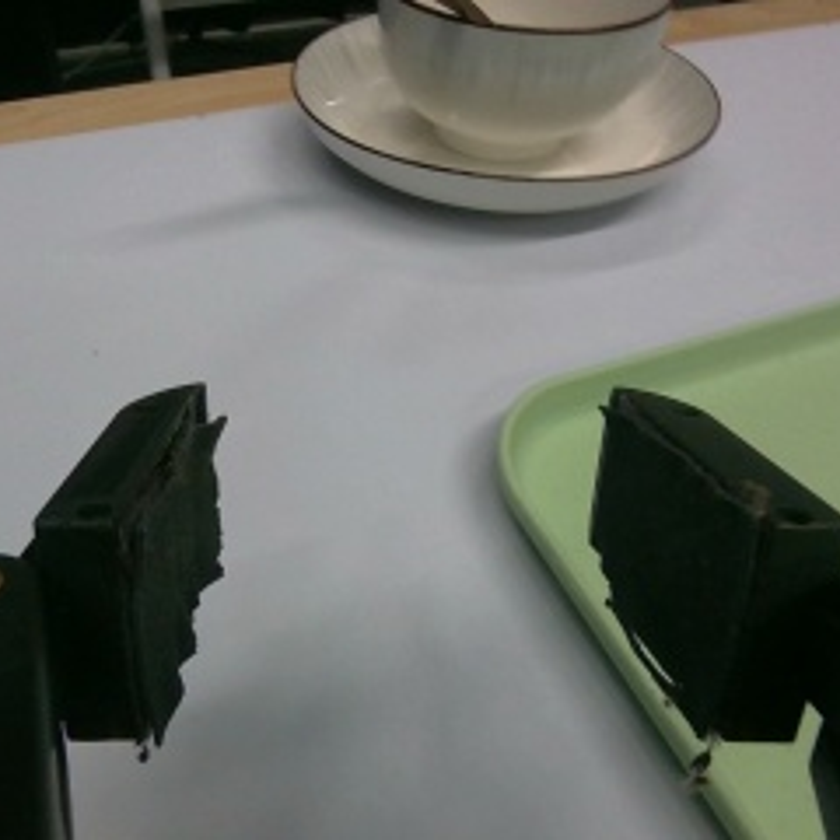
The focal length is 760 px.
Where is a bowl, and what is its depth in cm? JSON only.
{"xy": [519, 78], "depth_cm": 26.9}
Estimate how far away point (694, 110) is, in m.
0.31
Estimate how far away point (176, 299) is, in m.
0.26
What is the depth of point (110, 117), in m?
0.41
